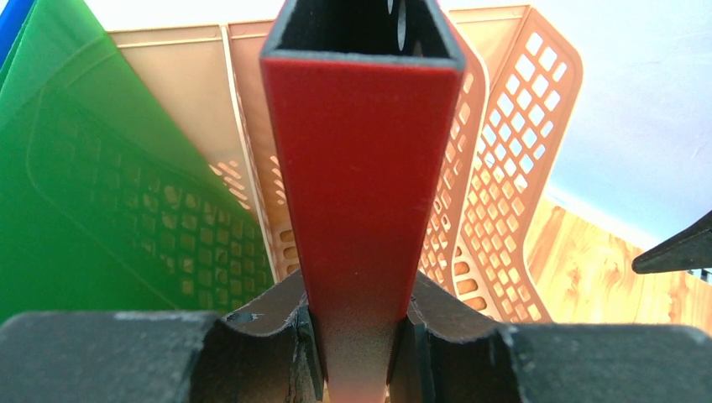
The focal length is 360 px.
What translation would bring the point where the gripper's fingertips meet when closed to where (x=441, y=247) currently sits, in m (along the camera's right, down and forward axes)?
(0.080, 0.025, 0.213)

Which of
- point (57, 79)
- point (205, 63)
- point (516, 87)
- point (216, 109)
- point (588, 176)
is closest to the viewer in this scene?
point (57, 79)

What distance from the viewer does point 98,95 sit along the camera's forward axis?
20.9 cm

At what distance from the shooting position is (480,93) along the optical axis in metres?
0.25

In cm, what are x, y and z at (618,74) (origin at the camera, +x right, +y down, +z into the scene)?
(31.7, -16.2, 44.4)

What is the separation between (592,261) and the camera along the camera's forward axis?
1.570ft

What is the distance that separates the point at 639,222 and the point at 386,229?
652 millimetres

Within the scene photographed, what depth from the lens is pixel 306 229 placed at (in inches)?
2.48

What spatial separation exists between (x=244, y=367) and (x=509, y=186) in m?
0.36

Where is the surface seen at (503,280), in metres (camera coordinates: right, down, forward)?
(0.159, 0.085, 0.410)

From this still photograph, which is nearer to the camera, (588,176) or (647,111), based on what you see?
(647,111)

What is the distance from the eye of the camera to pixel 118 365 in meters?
0.03

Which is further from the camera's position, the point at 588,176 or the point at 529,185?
the point at 588,176

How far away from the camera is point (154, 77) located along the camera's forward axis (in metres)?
0.26

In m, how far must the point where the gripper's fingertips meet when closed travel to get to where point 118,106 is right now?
0.19

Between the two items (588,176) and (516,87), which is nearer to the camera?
(516,87)

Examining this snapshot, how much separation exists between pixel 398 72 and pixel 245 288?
35.5 cm

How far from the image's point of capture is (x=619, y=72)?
0.44 m

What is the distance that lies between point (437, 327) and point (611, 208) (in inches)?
24.86

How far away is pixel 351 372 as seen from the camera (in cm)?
11.1

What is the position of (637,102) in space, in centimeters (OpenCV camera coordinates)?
(34.7, -13.0, 45.3)

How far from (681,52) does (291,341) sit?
530 mm

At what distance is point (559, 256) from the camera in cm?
47.8

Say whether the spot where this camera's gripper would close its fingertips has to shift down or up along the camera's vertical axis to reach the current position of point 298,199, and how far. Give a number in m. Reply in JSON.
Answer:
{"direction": "up", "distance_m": 0.018}

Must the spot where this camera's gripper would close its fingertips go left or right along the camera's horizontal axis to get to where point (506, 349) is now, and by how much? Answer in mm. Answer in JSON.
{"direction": "right", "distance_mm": 17}

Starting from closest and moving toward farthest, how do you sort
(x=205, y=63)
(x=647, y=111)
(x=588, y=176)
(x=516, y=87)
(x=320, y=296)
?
1. (x=320, y=296)
2. (x=205, y=63)
3. (x=516, y=87)
4. (x=647, y=111)
5. (x=588, y=176)

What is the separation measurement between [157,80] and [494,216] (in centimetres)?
34.3
